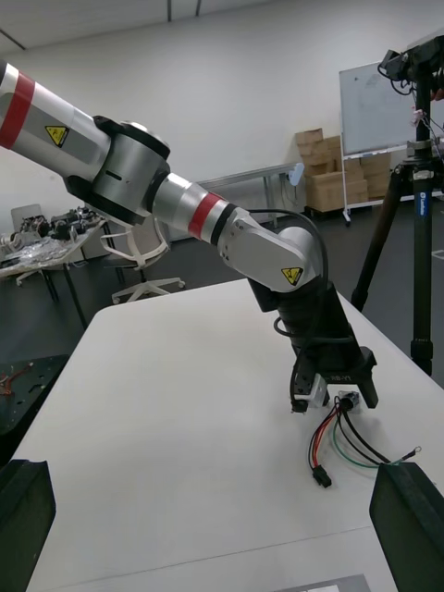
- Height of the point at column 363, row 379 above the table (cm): 7.4
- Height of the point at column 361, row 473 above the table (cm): 0.0
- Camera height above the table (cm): 39.5
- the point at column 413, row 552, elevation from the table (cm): 30.8
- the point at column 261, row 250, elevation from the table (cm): 27.4
